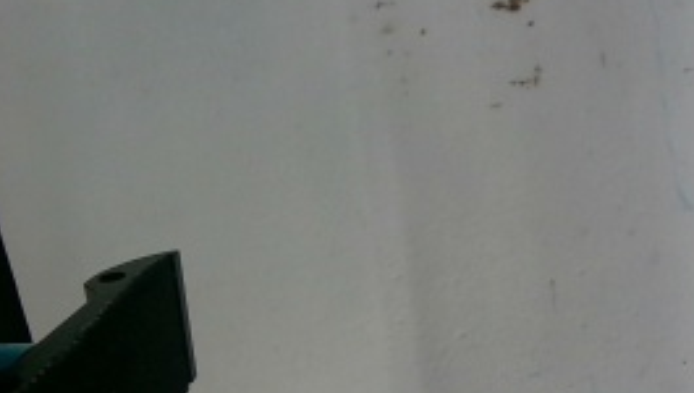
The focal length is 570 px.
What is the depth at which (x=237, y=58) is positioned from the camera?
0.825 ft

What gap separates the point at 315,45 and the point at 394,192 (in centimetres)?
7.1

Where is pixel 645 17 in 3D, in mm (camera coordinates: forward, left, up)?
(242, -131, 78)

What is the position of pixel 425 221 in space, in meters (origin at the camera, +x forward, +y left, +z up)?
(0.253, -0.036, -0.011)

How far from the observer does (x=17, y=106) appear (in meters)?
0.26

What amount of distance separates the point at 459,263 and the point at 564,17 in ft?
0.38

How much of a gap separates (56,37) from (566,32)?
217mm

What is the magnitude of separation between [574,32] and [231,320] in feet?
0.65

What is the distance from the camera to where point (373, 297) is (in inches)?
10.10

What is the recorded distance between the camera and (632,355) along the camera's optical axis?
254 millimetres

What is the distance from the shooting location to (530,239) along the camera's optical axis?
0.25 meters

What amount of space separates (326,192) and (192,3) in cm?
9.6

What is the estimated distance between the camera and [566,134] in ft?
0.81

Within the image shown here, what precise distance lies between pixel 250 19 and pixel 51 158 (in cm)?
10.5

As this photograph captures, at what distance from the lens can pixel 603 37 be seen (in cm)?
24.4

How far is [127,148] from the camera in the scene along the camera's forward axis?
0.26 meters

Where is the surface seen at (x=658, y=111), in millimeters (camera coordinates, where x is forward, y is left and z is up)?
(245, -139, 38)

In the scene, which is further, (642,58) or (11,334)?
(11,334)

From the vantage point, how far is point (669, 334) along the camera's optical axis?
0.25 meters

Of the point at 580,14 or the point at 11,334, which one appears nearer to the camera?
the point at 580,14
